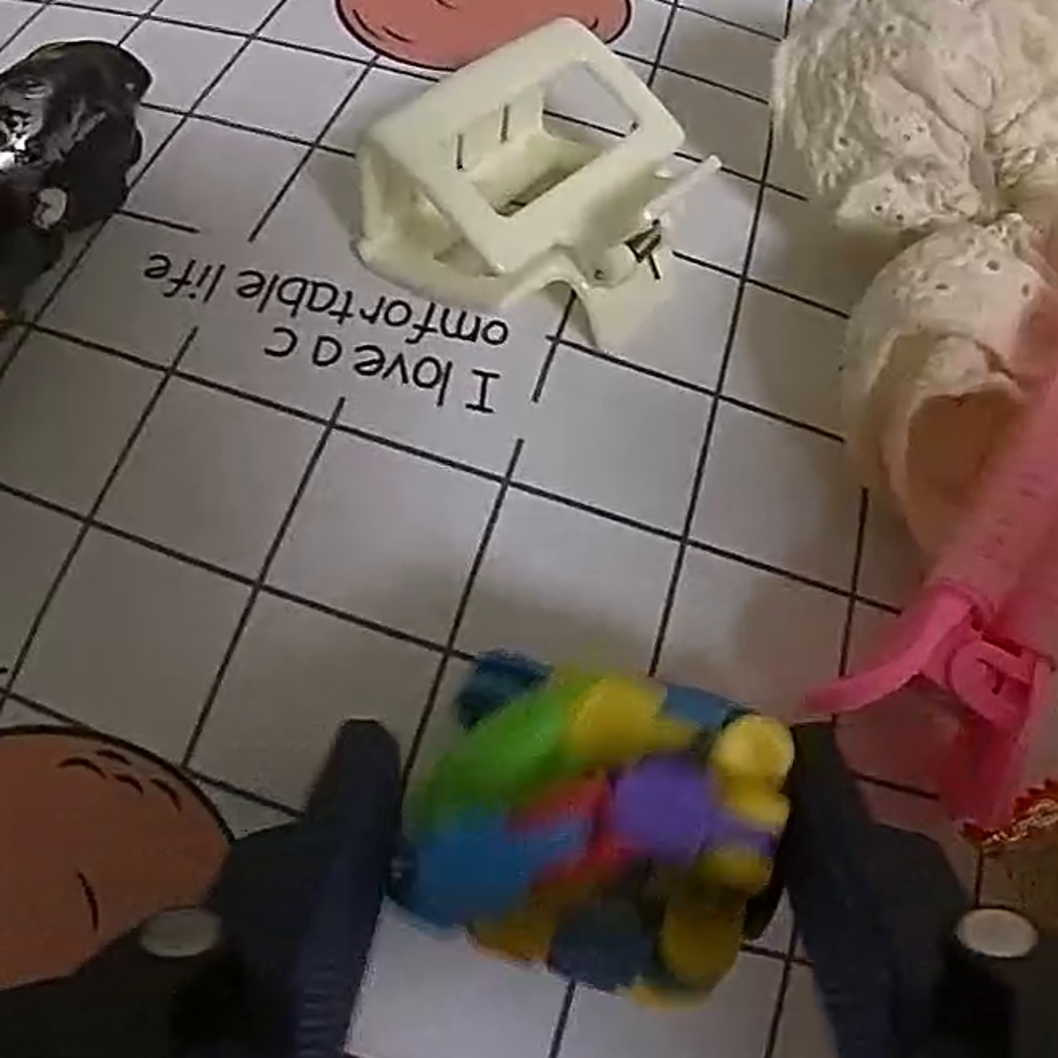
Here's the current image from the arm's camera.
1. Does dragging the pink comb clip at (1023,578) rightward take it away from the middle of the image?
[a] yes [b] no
a
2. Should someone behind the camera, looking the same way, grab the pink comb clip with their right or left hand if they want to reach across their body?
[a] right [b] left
b
